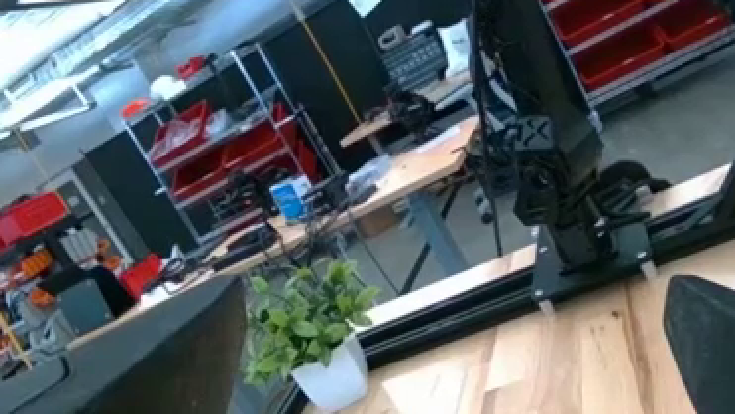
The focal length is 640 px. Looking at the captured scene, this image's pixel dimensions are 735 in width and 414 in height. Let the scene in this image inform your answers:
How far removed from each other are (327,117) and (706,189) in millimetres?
4340

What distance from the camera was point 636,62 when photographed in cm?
409.5

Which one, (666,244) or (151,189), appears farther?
(151,189)

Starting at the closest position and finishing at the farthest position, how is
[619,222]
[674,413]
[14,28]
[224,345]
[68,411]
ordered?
[68,411]
[224,345]
[674,413]
[619,222]
[14,28]

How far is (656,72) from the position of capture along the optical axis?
160.52 inches

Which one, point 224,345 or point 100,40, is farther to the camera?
point 100,40

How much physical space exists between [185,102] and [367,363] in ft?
14.982

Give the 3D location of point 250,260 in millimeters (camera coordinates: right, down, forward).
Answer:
(-416, 192, 2336)

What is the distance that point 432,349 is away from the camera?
0.721 metres

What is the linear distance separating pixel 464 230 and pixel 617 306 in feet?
9.900

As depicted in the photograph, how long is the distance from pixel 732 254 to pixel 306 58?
178.74 inches

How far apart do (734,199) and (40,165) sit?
204.97 inches

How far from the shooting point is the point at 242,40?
16.129 ft

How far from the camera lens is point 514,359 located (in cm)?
61.0

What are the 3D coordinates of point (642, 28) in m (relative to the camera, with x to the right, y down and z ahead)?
(1.789, -1.157, 4.042)

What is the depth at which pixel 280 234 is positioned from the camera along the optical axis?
7.854 feet

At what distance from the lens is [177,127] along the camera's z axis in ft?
16.259

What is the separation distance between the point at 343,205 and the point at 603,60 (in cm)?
264.7

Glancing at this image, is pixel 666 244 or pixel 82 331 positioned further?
pixel 82 331

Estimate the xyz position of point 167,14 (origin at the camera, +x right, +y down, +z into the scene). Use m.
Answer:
(-1.499, -1.448, 4.883)

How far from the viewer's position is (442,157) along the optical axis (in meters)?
2.157

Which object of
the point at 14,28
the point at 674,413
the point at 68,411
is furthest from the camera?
the point at 14,28

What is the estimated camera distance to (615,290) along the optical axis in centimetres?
62.4
